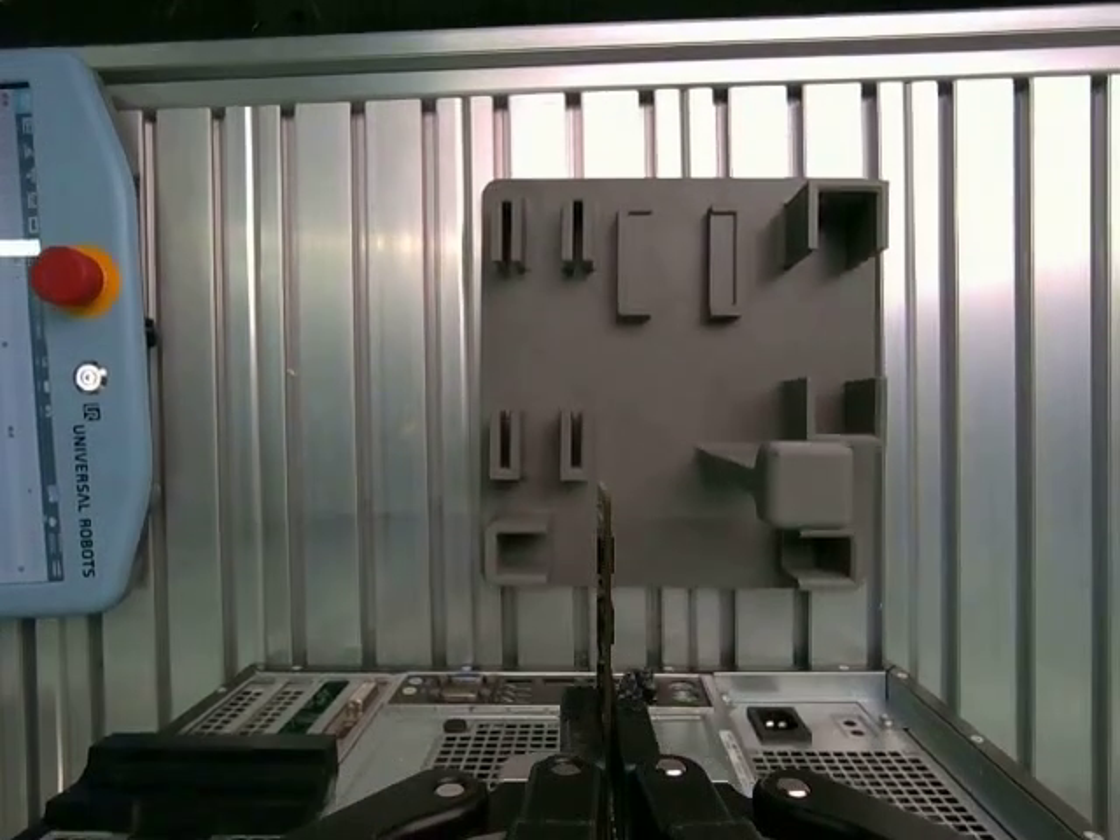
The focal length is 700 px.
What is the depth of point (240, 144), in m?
0.380
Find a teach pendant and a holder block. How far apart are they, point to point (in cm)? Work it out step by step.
Teach pendant: pixel (62, 352), depth ≈ 35.3 cm
Holder block: pixel (681, 401), depth ≈ 36.7 cm
Gap in the image plane ≈ 32.1 cm
Depth gap = 36.7 - 35.3 = 1.4 cm
Straight-line distance = √(gap in the image plane² + depth gap²) = √(32.1² + 1.4²) = 32.1 cm
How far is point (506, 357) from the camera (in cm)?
37.0
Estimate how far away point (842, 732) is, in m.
0.328
